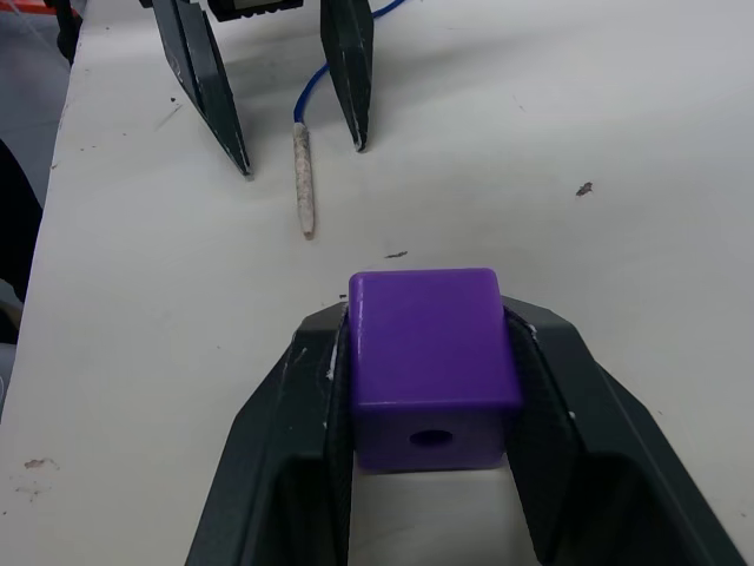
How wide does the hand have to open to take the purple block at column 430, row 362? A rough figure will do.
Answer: 3 cm
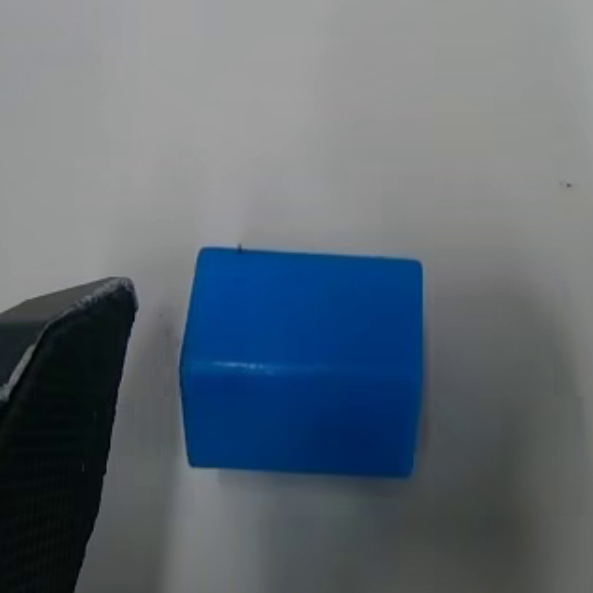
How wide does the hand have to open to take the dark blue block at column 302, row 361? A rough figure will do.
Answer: 3 cm
